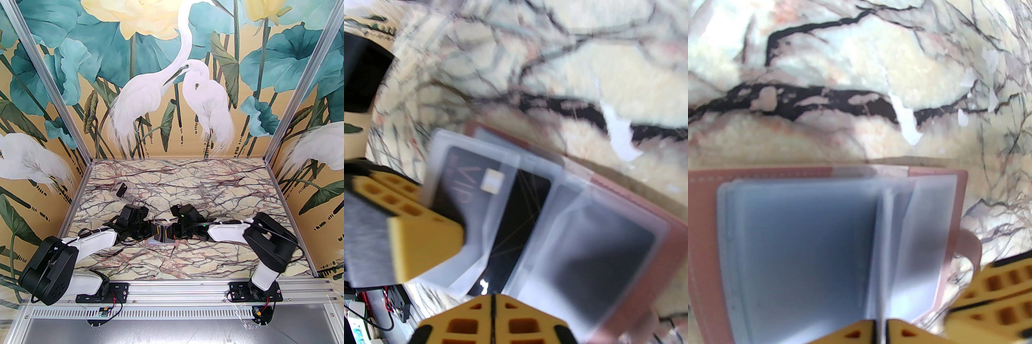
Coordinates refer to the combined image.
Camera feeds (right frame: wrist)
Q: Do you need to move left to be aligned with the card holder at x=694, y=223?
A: Yes.
